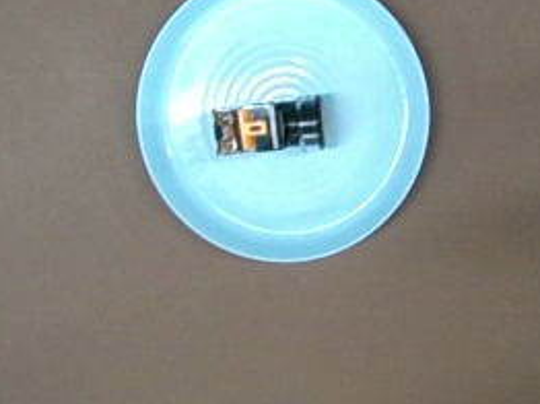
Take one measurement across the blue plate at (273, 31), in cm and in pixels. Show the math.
Actual size ≈ 18.6 cm
Opposite edges: (137, 114), (429, 114)
Size in pixels = 429 − 137 = 292 px
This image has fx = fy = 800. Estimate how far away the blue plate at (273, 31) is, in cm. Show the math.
Distance = focal length × actual size ÷ size in pixels = 800 × 18.6 ÷ 292 = 51.0 cm
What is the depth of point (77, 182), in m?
0.535
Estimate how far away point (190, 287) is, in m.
0.538
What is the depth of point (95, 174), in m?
0.533
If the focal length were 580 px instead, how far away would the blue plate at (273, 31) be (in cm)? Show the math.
Distance = focal length × actual size ÷ size in pixels = 580 × 18.6 ÷ 292 = 36.9 cm
